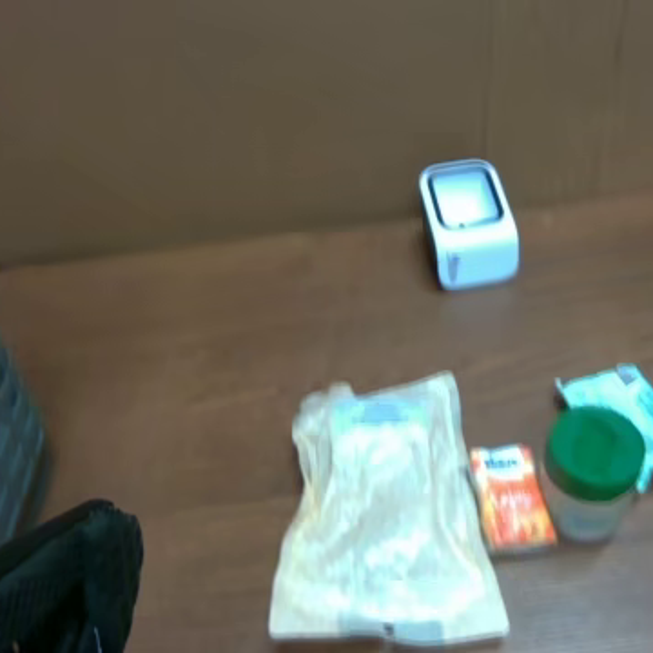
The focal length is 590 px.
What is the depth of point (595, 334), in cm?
59.2
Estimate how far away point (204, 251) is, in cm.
73.2
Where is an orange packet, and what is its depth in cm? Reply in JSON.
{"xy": [514, 514], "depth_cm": 42.9}
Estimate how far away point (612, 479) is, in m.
0.384
